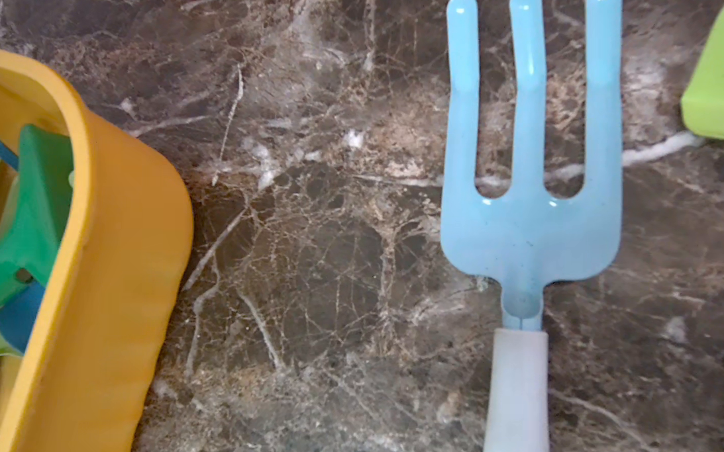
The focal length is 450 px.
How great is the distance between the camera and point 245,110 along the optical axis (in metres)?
0.217

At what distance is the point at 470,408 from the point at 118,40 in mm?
245

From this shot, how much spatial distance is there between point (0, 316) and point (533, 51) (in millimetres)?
252

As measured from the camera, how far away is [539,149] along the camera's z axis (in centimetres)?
16.0

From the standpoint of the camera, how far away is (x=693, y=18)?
15.6cm

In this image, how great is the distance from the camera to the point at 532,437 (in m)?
0.134

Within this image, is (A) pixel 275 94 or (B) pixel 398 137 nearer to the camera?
(B) pixel 398 137

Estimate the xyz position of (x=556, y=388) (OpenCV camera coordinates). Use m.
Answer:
(0.070, 0.054, 0.151)

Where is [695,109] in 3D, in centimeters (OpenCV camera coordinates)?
(11.8, -3.8, 14.6)

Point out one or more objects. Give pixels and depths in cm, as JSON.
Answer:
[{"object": "pale blue fork", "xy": [529, 206], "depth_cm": 15.7}, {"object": "table", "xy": [297, 260], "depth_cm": 19.4}]

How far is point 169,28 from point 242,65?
0.164 ft

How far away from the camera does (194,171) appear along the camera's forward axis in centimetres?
22.1

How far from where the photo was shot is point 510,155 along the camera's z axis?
0.171 m

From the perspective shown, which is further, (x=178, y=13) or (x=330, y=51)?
(x=178, y=13)

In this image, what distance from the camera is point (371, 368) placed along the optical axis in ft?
0.574

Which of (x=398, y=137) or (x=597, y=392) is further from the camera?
(x=398, y=137)

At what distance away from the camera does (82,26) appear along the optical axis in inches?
10.41

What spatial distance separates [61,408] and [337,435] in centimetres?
9.4
